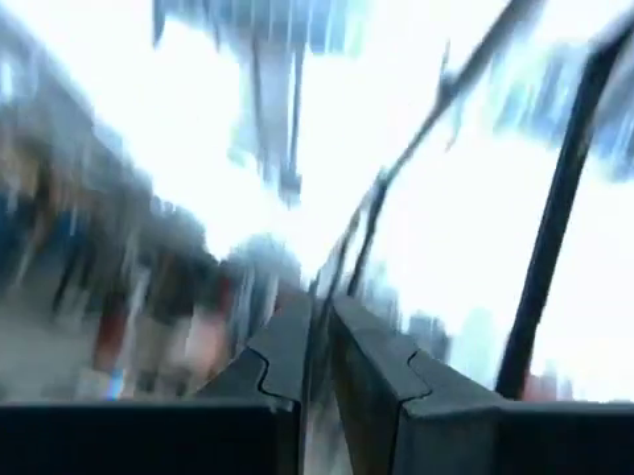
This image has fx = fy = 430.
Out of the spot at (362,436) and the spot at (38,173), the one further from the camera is the spot at (38,173).
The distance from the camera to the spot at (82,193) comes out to 396 cm.
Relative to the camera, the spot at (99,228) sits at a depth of 405 cm.
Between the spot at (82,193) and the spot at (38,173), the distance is 41 cm.
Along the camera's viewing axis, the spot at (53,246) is 386 cm out.
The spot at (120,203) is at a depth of 412 cm.
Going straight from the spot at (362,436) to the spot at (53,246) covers 454 cm.
